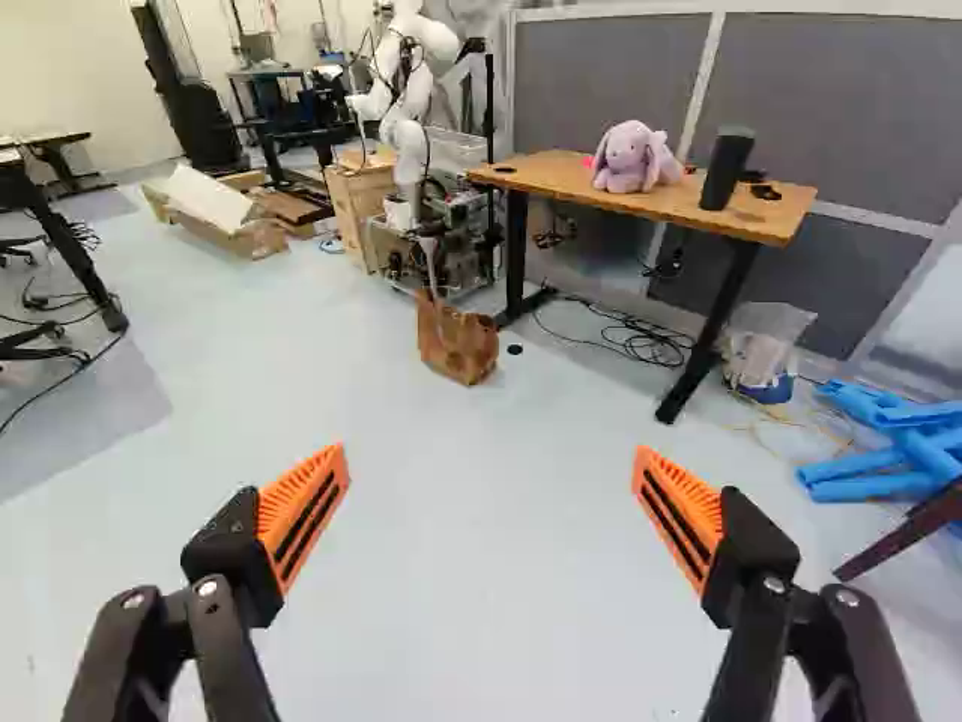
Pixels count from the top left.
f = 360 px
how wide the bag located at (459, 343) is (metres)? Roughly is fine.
0.4 metres

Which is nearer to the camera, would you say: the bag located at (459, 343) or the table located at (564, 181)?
the table

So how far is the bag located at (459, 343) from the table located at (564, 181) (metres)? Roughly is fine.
0.7 metres

